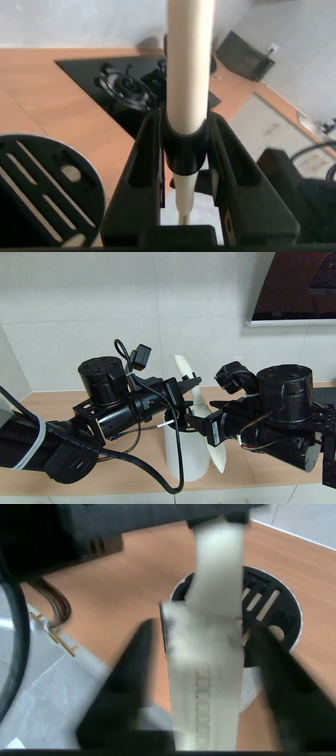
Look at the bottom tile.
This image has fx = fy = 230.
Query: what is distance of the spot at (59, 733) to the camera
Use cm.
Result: 124.5 cm
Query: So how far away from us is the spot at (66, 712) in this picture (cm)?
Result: 129.3 cm
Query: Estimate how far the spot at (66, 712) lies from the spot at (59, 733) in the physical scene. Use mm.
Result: 107 mm
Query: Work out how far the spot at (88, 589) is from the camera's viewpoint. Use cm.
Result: 60.4 cm
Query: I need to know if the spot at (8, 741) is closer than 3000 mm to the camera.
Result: yes
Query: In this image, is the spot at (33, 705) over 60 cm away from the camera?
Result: yes
